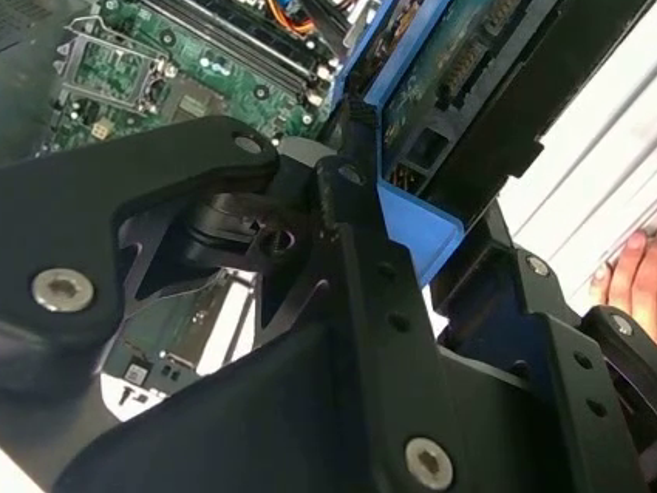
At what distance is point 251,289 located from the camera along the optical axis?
550mm

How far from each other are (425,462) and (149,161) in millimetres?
60

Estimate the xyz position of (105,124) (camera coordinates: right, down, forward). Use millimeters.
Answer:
(-171, -95, 478)

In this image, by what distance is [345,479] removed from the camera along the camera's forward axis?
68mm

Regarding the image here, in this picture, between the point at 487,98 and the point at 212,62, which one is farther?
the point at 212,62

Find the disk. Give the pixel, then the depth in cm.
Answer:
[497,30], 10.4 cm

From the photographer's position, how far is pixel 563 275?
53.1 cm

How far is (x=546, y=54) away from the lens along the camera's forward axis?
0.101 metres

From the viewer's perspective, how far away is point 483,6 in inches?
4.18

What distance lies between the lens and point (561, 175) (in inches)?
18.75

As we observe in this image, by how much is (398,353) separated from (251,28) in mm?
382

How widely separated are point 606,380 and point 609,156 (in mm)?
421

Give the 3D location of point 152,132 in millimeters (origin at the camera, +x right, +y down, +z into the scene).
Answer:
(-29, -19, 102)

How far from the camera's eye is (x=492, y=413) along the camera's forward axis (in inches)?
3.36

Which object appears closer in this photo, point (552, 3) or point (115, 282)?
point (115, 282)

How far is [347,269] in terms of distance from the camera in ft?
0.289

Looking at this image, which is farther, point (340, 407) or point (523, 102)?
point (523, 102)

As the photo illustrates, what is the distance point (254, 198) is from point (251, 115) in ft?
1.184
